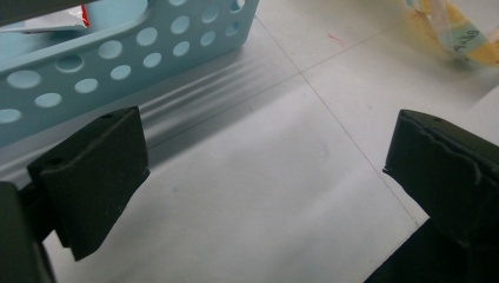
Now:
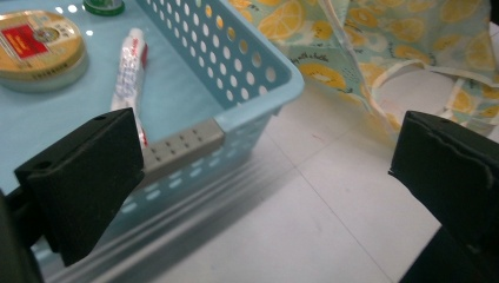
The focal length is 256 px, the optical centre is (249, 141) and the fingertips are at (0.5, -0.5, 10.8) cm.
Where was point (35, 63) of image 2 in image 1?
out of view
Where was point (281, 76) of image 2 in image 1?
out of view
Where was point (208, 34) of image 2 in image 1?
out of view
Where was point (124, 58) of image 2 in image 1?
out of view
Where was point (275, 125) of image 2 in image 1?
[278, 19]
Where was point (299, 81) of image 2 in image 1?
out of view
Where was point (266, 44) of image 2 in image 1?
out of view
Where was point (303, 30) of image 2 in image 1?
out of view
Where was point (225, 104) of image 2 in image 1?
out of view
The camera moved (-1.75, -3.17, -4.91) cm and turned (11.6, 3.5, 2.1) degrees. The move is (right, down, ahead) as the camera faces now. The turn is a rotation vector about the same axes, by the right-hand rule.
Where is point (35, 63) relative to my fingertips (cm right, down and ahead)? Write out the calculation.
Match in image 1: out of view, so can't triangulate
Depth by eye ≈ 18.4 cm
Right of the camera ≈ -15.5 cm
Down from the camera ≈ -5.7 cm
From the fingertips = (right, down, depth) - fingertips = (-15.5, -5.7, 18.4) - (0.5, -0.5, 10.8) = (-16.0, -5.2, 7.6) cm
Between the fingers? no
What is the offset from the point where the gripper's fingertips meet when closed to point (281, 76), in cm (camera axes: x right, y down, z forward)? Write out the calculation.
Match in image 1: out of view, so can't triangulate
Depth by eye ≈ 15.6 cm
Right of the camera = (x - centre x) * depth / focal length = (281 - 249) * 15.6 / 256 = 1.9 cm
Down from the camera = (y - centre y) * depth / focal length = (76 - 141) * 15.6 / 256 = -4.0 cm
From the fingertips = (right, down, depth) - fingertips = (1.9, -4.0, 15.6) - (0.5, -0.5, 10.8) = (1.4, -3.5, 4.8) cm
Between the fingers? no
